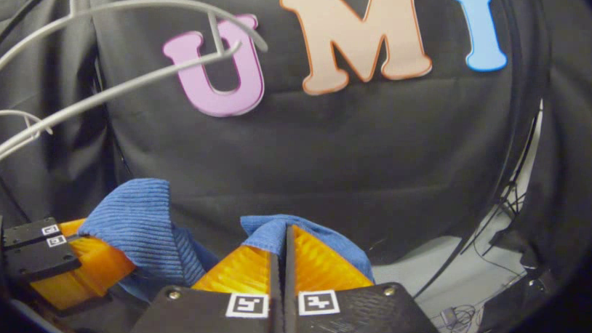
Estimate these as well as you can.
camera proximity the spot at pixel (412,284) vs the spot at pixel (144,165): spot at pixel (144,165)
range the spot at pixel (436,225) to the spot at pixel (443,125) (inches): 19.2
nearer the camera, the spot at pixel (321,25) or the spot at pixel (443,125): spot at pixel (321,25)
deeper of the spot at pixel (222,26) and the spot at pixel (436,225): spot at pixel (436,225)
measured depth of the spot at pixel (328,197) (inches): 27.3
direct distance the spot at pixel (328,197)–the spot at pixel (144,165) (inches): 24.9
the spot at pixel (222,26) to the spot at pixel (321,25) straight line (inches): 10.1
